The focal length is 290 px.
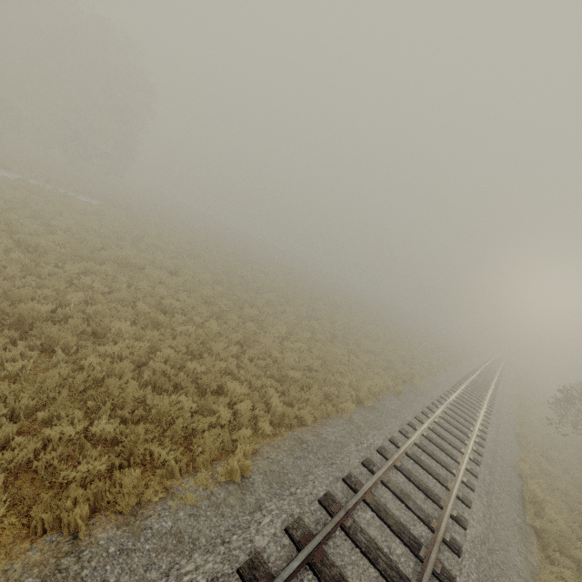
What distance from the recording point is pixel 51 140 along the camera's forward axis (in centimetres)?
3409

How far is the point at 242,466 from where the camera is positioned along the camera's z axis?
18.7ft

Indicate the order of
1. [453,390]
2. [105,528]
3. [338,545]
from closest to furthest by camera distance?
[105,528] → [338,545] → [453,390]

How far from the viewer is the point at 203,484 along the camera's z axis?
17.3 ft

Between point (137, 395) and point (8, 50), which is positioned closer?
point (137, 395)

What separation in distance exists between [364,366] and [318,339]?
2.98 metres

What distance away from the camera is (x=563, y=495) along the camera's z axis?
476 inches

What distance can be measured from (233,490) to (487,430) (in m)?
14.6

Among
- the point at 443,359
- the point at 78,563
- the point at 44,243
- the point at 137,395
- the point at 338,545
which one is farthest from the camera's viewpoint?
the point at 443,359

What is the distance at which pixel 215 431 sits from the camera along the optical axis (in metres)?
6.71

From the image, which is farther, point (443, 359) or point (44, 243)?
point (443, 359)

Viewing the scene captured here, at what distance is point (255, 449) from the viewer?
22.2ft

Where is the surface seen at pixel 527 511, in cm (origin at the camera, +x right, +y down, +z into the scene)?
(759, 707, 933)

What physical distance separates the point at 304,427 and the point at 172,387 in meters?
3.88

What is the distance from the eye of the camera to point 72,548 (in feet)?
12.0

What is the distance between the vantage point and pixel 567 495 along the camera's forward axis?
12.4 metres

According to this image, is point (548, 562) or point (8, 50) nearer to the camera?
point (548, 562)

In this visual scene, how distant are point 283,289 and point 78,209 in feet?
53.1

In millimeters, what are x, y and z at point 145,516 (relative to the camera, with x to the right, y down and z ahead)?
(-2188, 3396, 4391)
